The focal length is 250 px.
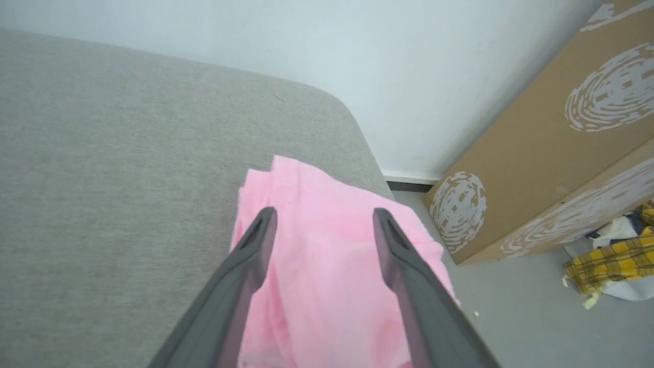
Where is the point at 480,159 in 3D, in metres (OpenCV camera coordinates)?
(0.400, -0.061, 0.643)

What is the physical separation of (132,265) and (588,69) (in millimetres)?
728

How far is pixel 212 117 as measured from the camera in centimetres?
28.2

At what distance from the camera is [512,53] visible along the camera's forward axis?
54.9 centimetres

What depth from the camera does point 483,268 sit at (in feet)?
2.283

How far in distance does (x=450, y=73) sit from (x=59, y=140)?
0.657 m

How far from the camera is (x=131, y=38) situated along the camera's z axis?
1.335 ft

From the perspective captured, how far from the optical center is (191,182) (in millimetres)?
213

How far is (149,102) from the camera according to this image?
266 millimetres

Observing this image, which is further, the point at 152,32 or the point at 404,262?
the point at 152,32

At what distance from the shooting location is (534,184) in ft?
1.704

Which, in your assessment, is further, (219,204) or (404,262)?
(219,204)

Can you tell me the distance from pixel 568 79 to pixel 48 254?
30.17 inches

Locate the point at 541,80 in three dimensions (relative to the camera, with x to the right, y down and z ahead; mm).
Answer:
(462, -219, 517)

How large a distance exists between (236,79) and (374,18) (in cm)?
27.7

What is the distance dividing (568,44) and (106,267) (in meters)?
0.770

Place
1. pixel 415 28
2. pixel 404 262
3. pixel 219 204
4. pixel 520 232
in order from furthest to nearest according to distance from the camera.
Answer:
pixel 520 232 > pixel 415 28 > pixel 219 204 > pixel 404 262

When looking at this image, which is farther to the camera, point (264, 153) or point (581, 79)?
point (581, 79)

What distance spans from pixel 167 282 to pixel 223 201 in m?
0.073

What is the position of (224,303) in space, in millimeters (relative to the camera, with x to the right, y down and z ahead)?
(-26, 31, 65)

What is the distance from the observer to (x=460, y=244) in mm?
687

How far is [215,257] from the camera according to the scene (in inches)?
7.01

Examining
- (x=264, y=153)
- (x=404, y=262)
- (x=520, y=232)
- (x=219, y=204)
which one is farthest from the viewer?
(x=520, y=232)
